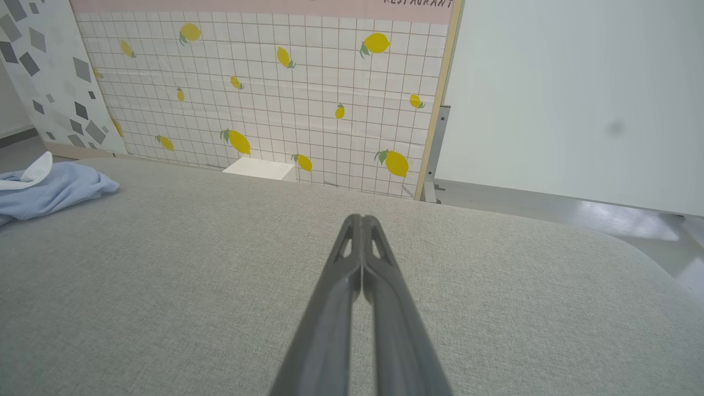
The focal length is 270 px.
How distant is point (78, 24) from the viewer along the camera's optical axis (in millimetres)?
890

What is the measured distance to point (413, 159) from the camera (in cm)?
92.3

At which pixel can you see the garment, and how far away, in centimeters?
(61,189), 36.8 centimeters

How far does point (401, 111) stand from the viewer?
850 mm

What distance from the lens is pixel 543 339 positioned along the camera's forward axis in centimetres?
24.6

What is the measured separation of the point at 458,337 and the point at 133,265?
34.2 centimetres

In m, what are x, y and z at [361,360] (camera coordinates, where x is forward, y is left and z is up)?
(0.218, -0.006, -0.132)

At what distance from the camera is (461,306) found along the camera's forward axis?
0.272m

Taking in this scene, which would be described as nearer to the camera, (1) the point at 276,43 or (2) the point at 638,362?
(2) the point at 638,362

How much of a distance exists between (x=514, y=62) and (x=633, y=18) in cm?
33.9

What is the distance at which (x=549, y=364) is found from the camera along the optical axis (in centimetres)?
22.5

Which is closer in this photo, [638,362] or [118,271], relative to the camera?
[638,362]

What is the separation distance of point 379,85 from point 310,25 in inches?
10.34

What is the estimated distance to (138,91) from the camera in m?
0.991

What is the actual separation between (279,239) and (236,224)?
69 millimetres

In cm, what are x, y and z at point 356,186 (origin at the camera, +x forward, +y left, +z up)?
(101.5, -1.1, 3.8)

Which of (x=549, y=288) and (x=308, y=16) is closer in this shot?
(x=549, y=288)

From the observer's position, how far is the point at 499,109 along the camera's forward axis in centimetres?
96.1
